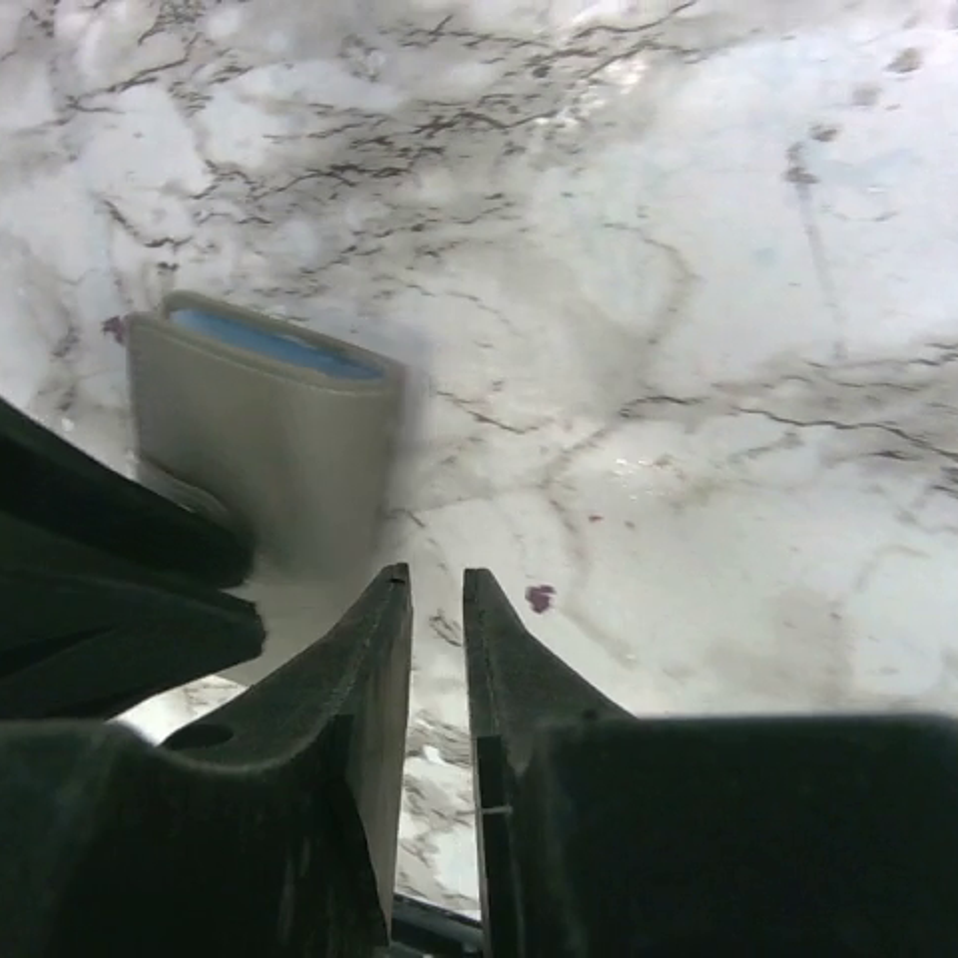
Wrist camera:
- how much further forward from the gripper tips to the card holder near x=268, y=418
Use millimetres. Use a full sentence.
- The approach-axis offset between the TCP and the card holder near x=268, y=418 is 56 mm.
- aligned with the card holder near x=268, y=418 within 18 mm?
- no
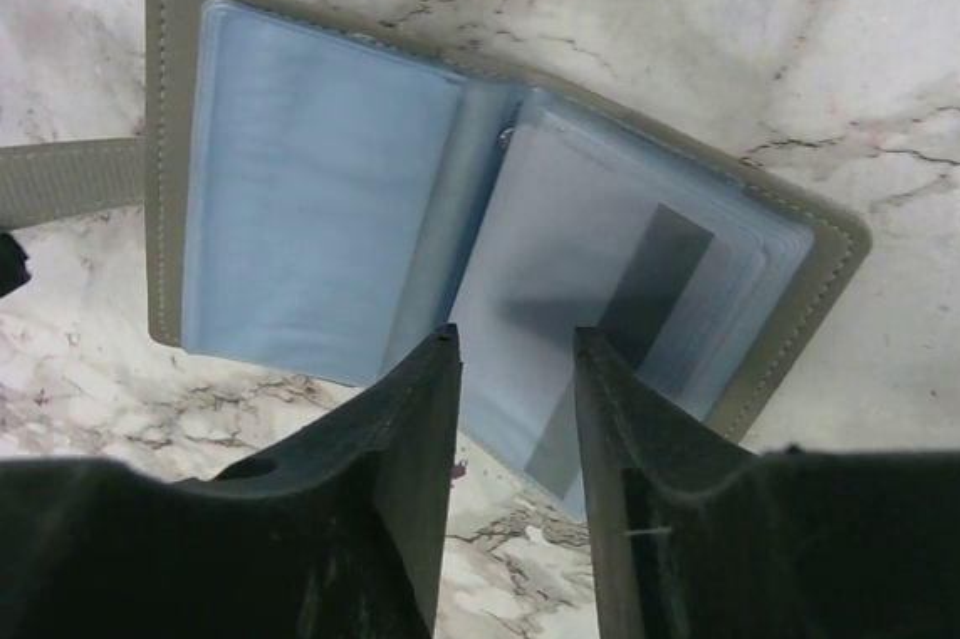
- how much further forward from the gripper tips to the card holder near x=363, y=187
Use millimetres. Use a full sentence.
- The approach-axis offset between the TCP and the card holder near x=363, y=187 is 28 mm.
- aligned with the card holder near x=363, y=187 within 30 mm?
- no
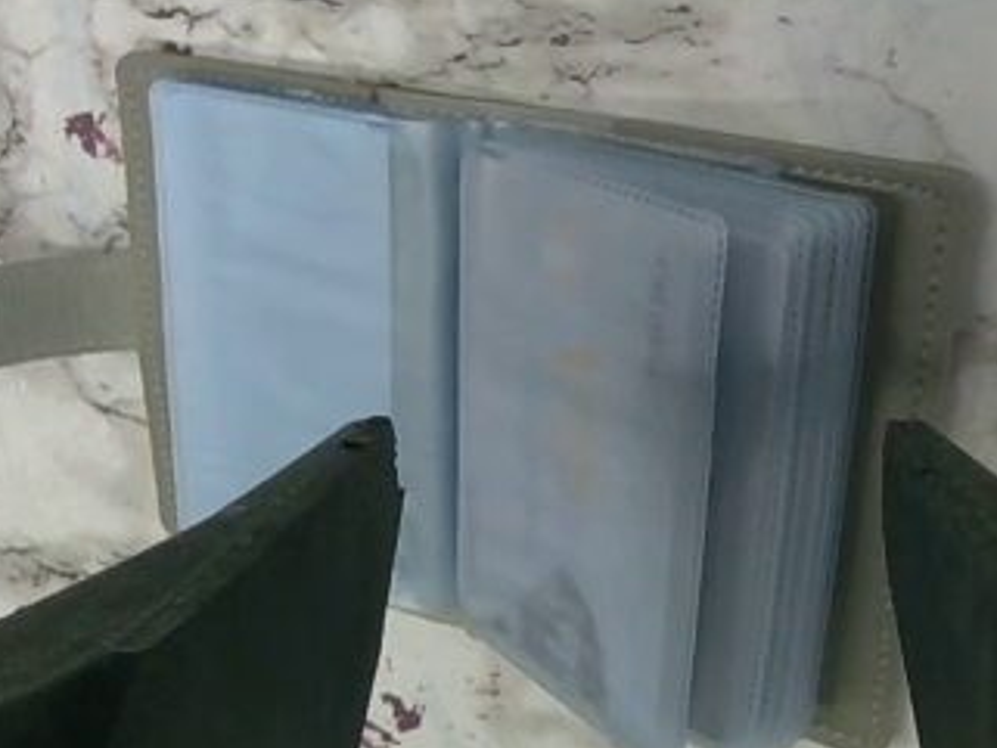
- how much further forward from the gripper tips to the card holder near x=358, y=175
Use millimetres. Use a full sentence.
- The approach-axis offset between the TCP and the card holder near x=358, y=175 is 66 mm.
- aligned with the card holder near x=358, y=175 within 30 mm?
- no
